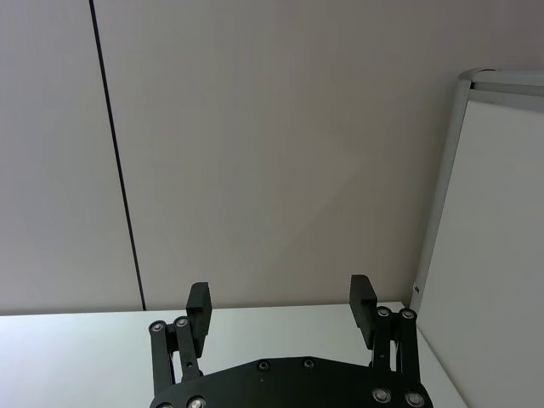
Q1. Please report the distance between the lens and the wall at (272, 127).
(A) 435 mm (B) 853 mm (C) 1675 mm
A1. (A)

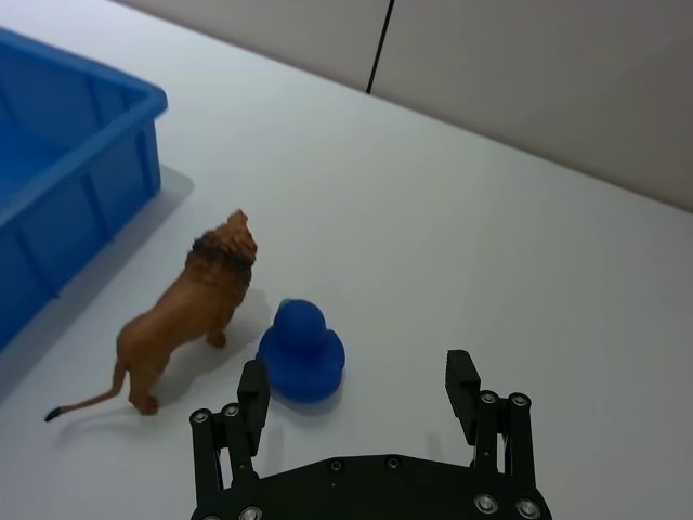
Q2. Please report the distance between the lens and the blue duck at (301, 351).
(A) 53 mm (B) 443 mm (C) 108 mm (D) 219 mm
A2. (D)

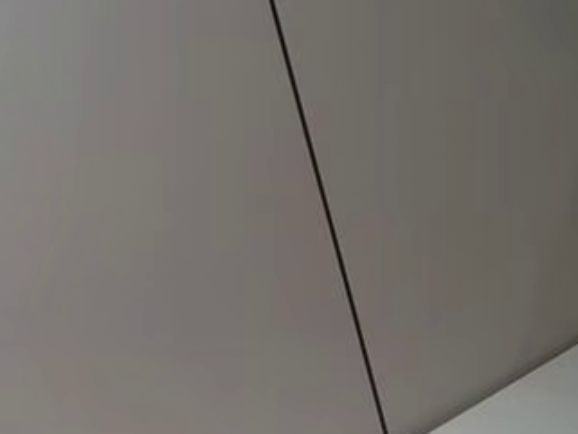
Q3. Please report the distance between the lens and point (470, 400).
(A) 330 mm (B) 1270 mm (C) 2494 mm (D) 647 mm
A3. (D)

